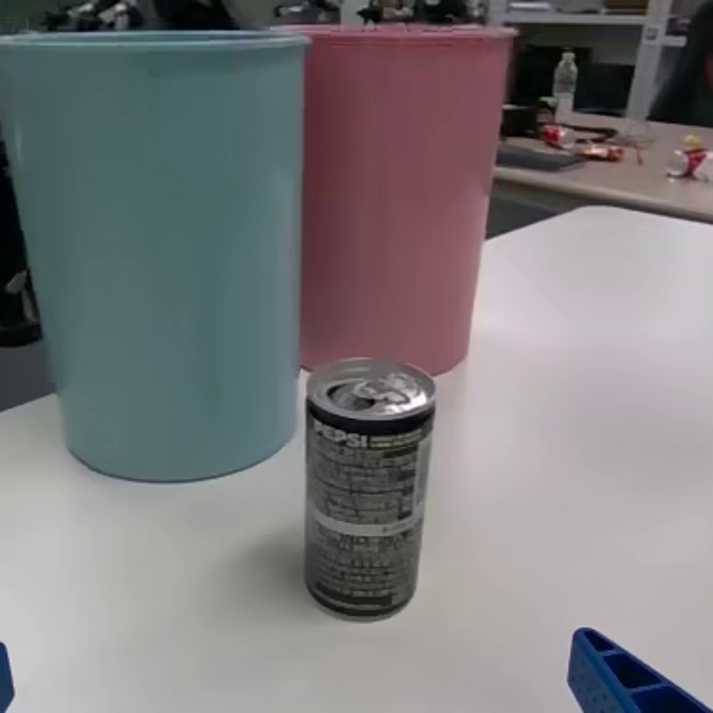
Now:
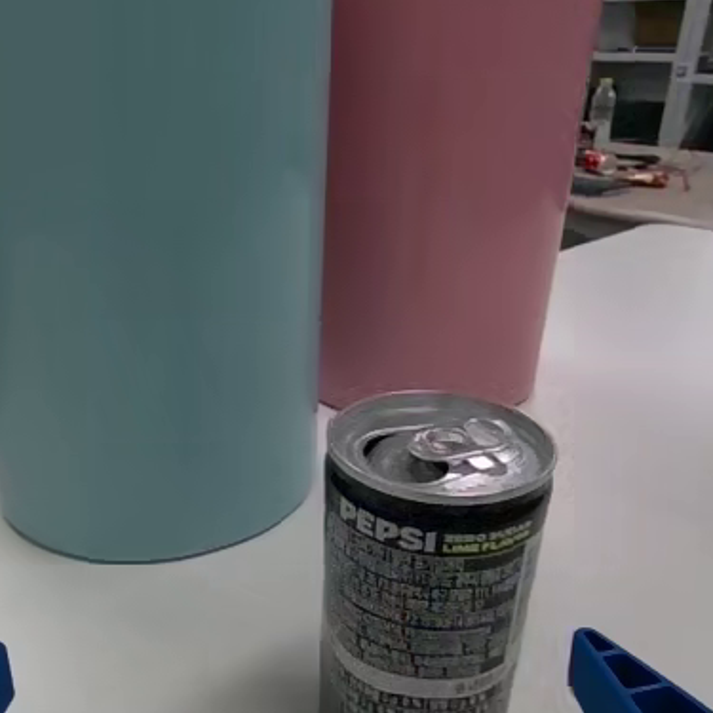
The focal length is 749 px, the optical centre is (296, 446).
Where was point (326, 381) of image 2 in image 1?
[304, 351]
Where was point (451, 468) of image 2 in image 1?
[377, 402]
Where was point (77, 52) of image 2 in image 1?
[142, 144]
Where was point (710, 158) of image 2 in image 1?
[664, 130]
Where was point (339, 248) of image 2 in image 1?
[313, 249]
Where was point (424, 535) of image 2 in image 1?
[360, 437]
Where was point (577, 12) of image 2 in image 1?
[484, 76]
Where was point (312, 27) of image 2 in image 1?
[292, 112]
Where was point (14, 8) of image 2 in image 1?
[102, 118]
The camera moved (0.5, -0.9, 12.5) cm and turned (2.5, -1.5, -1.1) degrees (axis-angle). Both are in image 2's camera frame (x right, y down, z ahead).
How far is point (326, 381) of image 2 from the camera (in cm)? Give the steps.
Same point in image 1: (304, 351)
Lens distortion: small
With the camera's turn undone = (304, 351) rotated by (-2.5, 1.5, 1.1) degrees = (325, 384)
Disparity in y = 384 - 381 = 3 px, too small to triangulate
Depth by eye ≈ 42.1 cm
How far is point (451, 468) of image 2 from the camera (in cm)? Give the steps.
Same point in image 1: (377, 402)
Lens distortion: small
With the camera's turn undone = (377, 402) rotated by (-2.5, 1.5, 1.1) degrees = (397, 436)
Disparity in x = 397 - 451 = -54 px
Pixels from centre = 397 - 296 = 101 px
Depth = (focal length * move right - pixels from centre * move ahead) / disparity = (749 * 0.5 - 101 * 12.5) / (-54) = (374.5 - 1262.5) / (-54) = -888 / (-54) = 16.4 cm
